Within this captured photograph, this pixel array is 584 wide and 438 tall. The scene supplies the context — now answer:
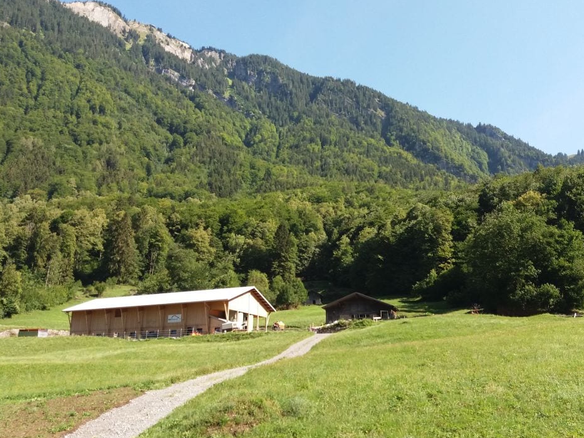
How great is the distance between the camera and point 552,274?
56482 mm

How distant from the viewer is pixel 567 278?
55.1 meters

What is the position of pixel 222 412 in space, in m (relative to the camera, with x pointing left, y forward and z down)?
(2.31, 15.38, 6.49)

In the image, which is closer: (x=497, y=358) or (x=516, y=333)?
(x=497, y=358)

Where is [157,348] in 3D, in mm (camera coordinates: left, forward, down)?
(12212, 42394, 11807)

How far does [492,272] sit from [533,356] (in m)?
41.5

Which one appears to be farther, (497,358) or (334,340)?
(334,340)

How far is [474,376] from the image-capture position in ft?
61.2

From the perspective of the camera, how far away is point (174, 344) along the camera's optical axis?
45.4 m

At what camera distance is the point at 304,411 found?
15.3 meters

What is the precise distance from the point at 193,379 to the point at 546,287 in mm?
45476

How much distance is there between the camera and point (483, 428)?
13.1 m

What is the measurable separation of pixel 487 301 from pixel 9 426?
58.9m

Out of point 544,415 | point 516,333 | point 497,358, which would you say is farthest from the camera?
point 516,333

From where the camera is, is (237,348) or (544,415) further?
(237,348)

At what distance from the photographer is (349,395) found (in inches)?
681

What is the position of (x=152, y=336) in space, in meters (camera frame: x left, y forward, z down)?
(17.26, 57.85, 14.69)

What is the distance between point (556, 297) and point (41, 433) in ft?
181

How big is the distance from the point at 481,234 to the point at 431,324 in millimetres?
31300

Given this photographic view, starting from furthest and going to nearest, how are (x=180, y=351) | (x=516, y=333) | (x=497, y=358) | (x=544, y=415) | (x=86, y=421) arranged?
(x=180, y=351), (x=516, y=333), (x=497, y=358), (x=86, y=421), (x=544, y=415)

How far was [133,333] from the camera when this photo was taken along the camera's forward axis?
59.2 meters

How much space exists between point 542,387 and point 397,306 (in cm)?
5711

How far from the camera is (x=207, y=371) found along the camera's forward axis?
28.1 metres
